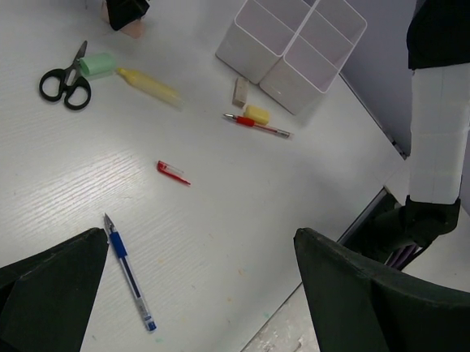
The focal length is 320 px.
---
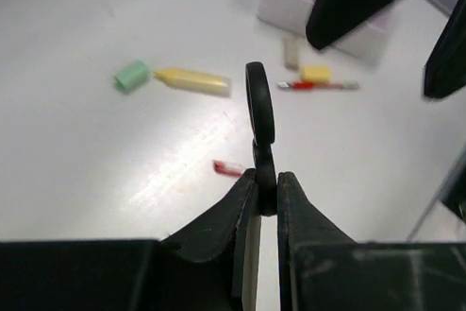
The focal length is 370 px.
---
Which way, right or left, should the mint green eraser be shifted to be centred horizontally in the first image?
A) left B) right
B)
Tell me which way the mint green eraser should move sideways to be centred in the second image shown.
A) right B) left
A)
